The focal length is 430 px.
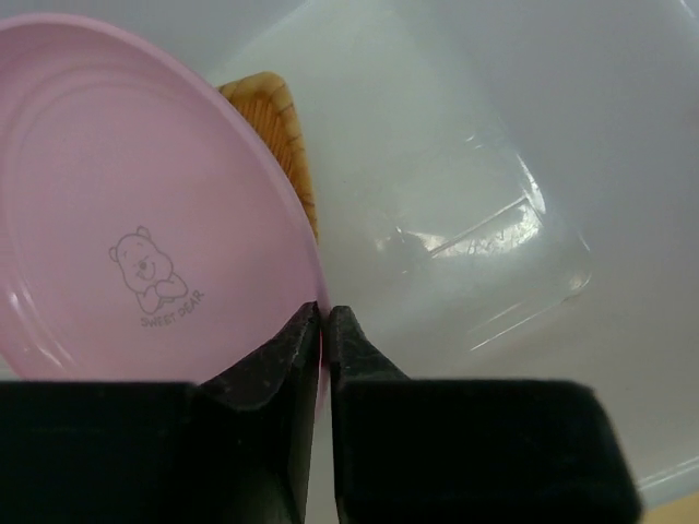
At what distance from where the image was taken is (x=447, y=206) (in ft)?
0.841

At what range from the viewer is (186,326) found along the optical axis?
186 millimetres

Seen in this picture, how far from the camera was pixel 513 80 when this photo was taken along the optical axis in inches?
9.75

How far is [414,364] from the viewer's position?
0.301 ft

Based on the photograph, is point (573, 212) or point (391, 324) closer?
point (391, 324)

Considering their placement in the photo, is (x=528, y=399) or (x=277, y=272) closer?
(x=528, y=399)

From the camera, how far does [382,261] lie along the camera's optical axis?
0.865 ft

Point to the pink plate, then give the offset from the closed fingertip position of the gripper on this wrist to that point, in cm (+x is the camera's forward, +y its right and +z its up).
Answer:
(131, 207), offset (2.6, -8.1, 4.1)

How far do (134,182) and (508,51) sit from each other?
21.6 centimetres

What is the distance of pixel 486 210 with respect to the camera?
253 millimetres

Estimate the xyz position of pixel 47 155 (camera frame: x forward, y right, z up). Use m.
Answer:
(0.178, -0.123, 0.046)

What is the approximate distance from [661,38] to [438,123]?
0.128 meters

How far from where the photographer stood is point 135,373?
0.197 metres

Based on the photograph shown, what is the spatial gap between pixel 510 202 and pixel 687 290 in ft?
0.357

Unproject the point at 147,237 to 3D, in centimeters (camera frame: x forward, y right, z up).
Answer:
(17.8, -8.1, 1.2)

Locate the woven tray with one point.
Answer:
[279,131]

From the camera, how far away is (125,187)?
0.173m

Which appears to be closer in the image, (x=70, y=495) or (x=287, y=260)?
(x=70, y=495)

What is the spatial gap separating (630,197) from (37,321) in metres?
0.317
